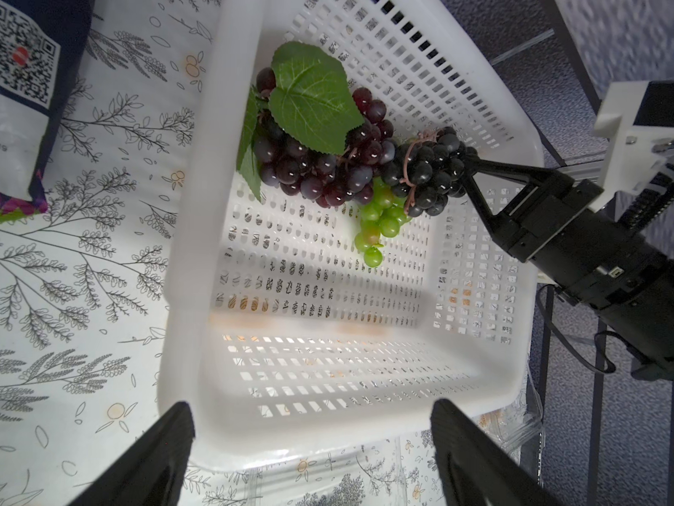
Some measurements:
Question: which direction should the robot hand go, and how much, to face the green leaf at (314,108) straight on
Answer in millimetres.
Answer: Right 4mm, then up 82mm

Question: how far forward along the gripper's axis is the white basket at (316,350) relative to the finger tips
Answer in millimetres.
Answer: 107mm

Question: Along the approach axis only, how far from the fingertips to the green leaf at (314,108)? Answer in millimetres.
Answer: 147mm

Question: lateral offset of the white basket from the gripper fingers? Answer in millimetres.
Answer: Right 7mm

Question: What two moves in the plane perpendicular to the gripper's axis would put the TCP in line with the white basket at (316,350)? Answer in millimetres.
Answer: Right 7mm, then down 81mm

